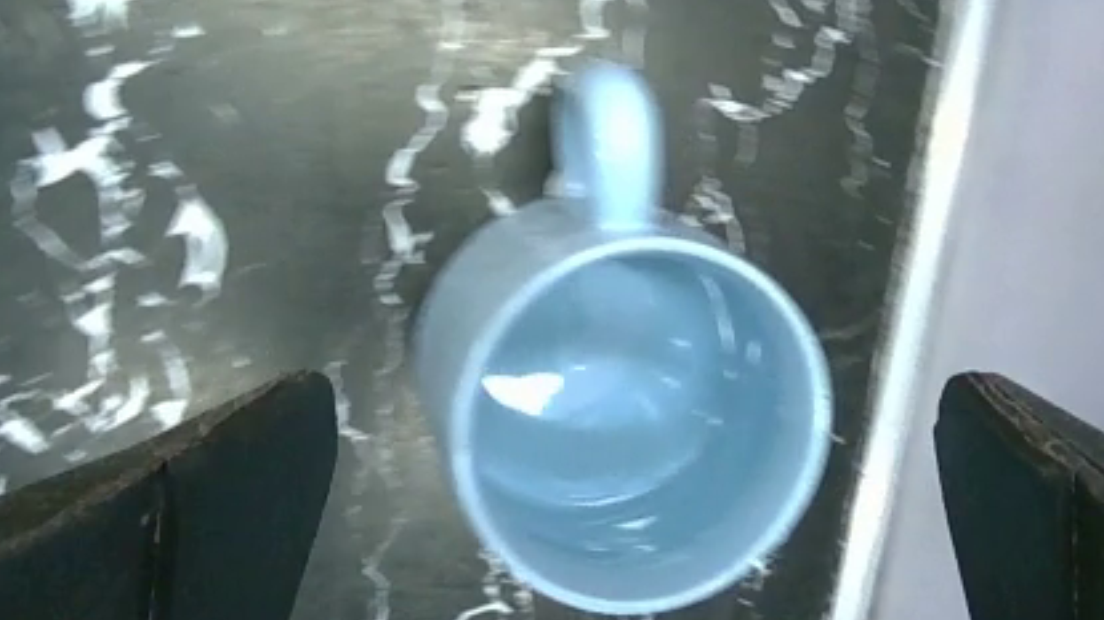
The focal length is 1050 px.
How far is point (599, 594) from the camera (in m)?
0.250
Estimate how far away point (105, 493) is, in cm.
9.3
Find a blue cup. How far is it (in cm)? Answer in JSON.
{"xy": [629, 400], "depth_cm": 33.0}
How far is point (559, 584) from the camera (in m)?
0.248
